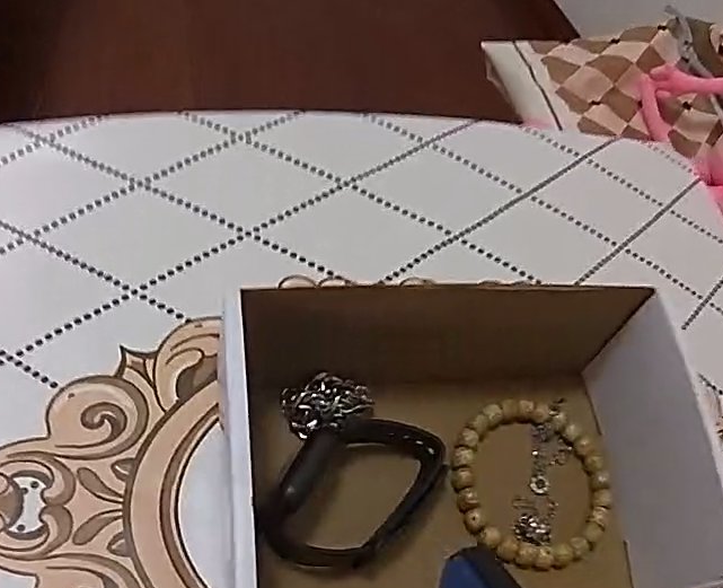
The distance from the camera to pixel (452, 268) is 35 cm.
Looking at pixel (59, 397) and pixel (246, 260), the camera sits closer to pixel (59, 397).
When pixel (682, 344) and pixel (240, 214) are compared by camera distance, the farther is pixel (240, 214).
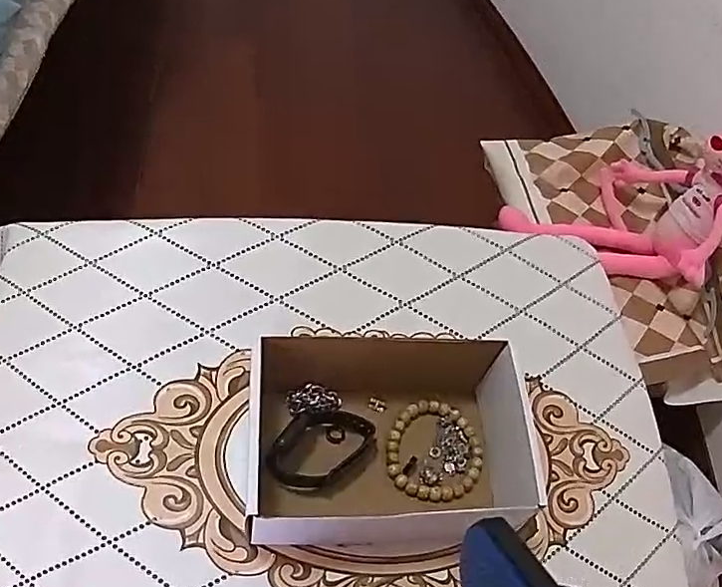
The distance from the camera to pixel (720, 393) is 83 cm.
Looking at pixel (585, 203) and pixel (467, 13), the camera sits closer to pixel (585, 203).
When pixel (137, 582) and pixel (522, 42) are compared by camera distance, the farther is pixel (522, 42).
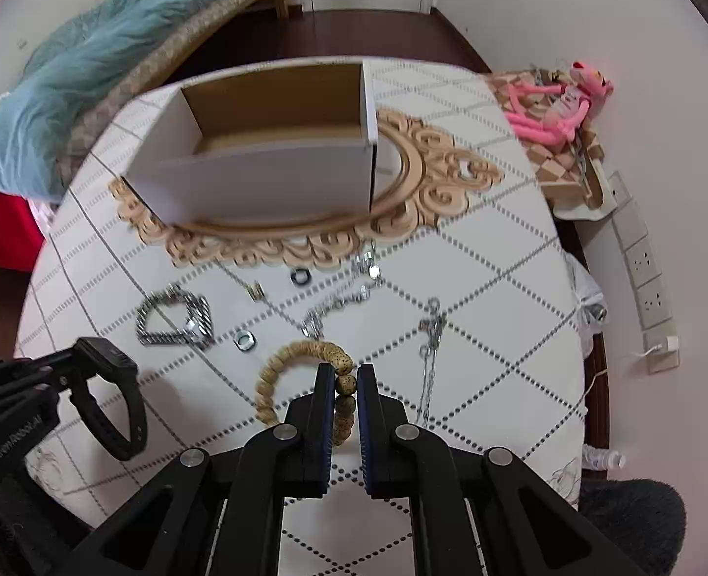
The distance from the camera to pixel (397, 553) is 13 cm.
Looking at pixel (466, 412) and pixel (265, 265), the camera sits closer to pixel (466, 412).
